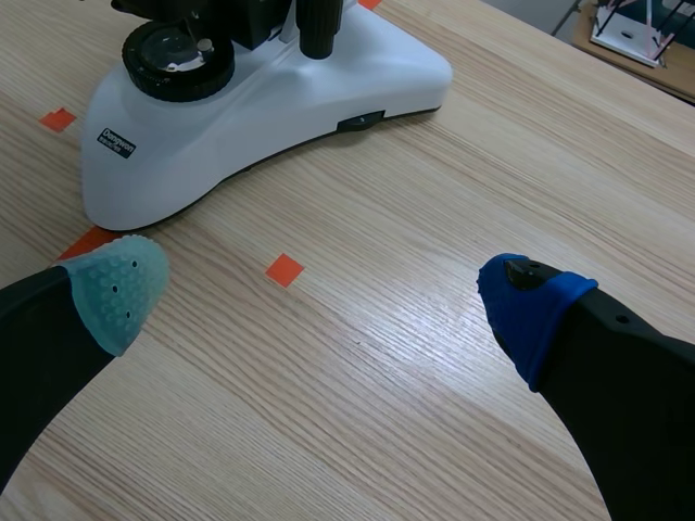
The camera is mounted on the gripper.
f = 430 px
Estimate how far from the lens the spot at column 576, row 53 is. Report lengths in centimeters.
Estimated at 42.9 centimeters.
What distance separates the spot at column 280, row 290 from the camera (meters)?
About 0.284 meters.
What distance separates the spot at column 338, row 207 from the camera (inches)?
It's 12.5 inches away.
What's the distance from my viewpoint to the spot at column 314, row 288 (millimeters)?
Somewhere near 288 millimeters.
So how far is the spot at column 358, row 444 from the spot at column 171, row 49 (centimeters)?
It's about 25.8 centimeters.
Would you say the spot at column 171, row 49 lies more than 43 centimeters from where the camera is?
no
